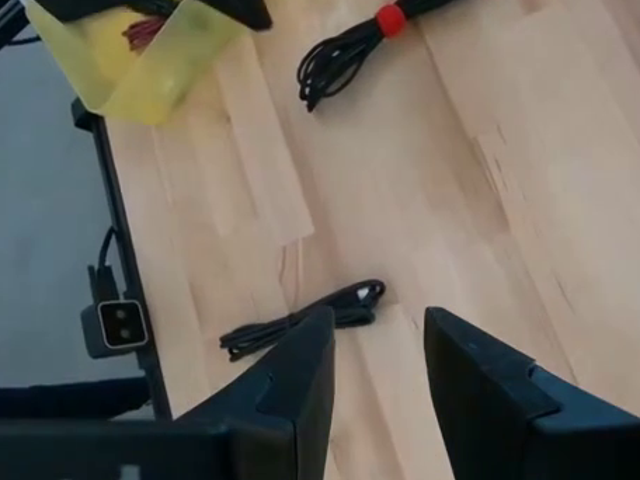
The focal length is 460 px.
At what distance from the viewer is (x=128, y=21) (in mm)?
508

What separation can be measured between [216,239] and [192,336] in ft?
0.301

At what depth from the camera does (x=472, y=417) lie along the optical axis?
76 mm

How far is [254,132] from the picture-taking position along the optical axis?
0.416 metres

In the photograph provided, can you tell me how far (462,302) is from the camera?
318 mm

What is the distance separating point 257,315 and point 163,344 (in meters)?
0.109

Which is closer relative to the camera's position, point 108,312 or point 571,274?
point 571,274

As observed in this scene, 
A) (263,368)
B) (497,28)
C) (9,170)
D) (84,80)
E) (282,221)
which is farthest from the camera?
(9,170)

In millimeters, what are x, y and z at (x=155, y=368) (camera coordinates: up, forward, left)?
(-123, 436, 156)

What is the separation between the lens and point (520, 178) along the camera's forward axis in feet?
1.018

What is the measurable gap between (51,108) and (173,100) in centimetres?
172.2

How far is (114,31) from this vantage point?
1.694 feet

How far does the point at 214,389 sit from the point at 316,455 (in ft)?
1.161

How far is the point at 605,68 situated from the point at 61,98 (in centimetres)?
201.3

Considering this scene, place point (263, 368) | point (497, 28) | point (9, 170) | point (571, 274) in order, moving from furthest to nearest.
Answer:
point (9, 170), point (497, 28), point (571, 274), point (263, 368)

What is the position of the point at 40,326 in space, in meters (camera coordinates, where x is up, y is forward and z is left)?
(-0.338, 1.805, 1.091)

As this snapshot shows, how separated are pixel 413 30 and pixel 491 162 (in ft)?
0.417

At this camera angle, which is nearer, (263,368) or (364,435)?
(263,368)

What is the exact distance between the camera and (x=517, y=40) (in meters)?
0.322

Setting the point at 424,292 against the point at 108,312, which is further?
the point at 108,312

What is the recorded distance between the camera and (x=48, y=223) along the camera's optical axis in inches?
72.84

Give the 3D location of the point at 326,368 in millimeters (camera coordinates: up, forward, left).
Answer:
(-24, 83, -1)

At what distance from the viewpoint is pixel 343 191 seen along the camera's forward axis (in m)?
0.370
